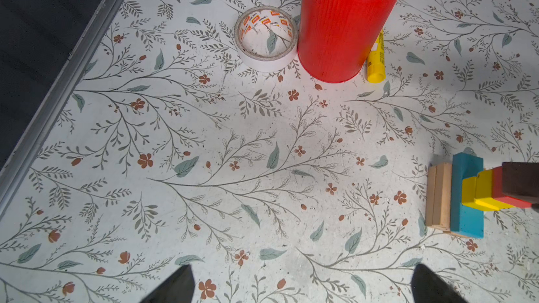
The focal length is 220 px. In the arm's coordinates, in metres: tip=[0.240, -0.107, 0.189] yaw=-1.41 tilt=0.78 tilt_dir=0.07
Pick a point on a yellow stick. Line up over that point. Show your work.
Yellow stick: pixel (375, 61)
Going straight down, the gripper lands at: (287, 247)
Offset right in the image ≈ 0.124 m
Offset up in the image ≈ 0.234 m
Image right, in the arm's axes = (cos(yaw), sin(yaw)) = (cos(-1.41), sin(-1.41)) = (0.160, -0.987)
Image up, in the arm's axes = (-sin(yaw), cos(yaw)) = (0.987, 0.160)
Move = offset right × image right + offset up × image up = 0.124 × (0.160, -0.987) + 0.234 × (0.987, 0.160) = (0.251, -0.085) m
Goal = tip + move = (0.240, -0.107) + (0.251, -0.085) = (0.491, -0.192) m
Length of the move = √(0.251² + (-0.085)²) = 0.265 m
Already lined up (within 0.02 m)? 0.265 ≥ 0.02, so no
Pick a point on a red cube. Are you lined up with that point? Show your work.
Red cube: pixel (497, 186)
Going straight down, the gripper lands at: (287, 247)
Offset right in the image ≈ 0.199 m
Offset up in the image ≈ 0.054 m
Image right, in the arm's axes = (cos(yaw), sin(yaw)) = (cos(-1.41), sin(-1.41)) = (0.160, -0.987)
Image up, in the arm's axes = (-sin(yaw), cos(yaw)) = (0.987, 0.160)
Move = offset right × image right + offset up × image up = 0.199 × (0.160, -0.987) + 0.054 × (0.987, 0.160) = (0.085, -0.188) m
Goal = tip + move = (0.240, -0.107) + (0.085, -0.188) = (0.325, -0.295) m
Length of the move = √(0.085² + (-0.188)²) = 0.206 m
Lined up (within 0.02 m)? 0.206 ≥ 0.02, so no
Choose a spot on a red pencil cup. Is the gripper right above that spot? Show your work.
Red pencil cup: pixel (345, 20)
Going straight down, the gripper lands at: (287, 247)
Offset right in the image ≈ 0.055 m
Offset up in the image ≈ 0.214 m
Image right, in the arm's axes = (cos(yaw), sin(yaw)) = (cos(-1.41), sin(-1.41)) = (0.160, -0.987)
Image up, in the arm's axes = (-sin(yaw), cos(yaw)) = (0.987, 0.160)
Move = offset right × image right + offset up × image up = 0.055 × (0.160, -0.987) + 0.214 × (0.987, 0.160) = (0.220, -0.020) m
Goal = tip + move = (0.240, -0.107) + (0.220, -0.020) = (0.460, -0.127) m
Length of the move = √(0.220² + (-0.020)²) = 0.221 m
Lined up (within 0.02 m)? 0.221 ≥ 0.02, so no
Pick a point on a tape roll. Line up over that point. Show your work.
Tape roll: pixel (266, 37)
Going straight down, the gripper lands at: (287, 247)
Offset right in the image ≈ -0.036 m
Offset up in the image ≈ 0.285 m
Image right, in the arm's axes = (cos(yaw), sin(yaw)) = (cos(-1.41), sin(-1.41)) = (0.160, -0.987)
Image up, in the arm's axes = (-sin(yaw), cos(yaw)) = (0.987, 0.160)
Move = offset right × image right + offset up × image up = -0.036 × (0.160, -0.987) + 0.285 × (0.987, 0.160) = (0.276, 0.081) m
Goal = tip + move = (0.240, -0.107) + (0.276, 0.081) = (0.516, -0.026) m
Length of the move = √(0.276² + 0.081²) = 0.288 m
Already lined up (within 0.02 m)? 0.288 ≥ 0.02, so no
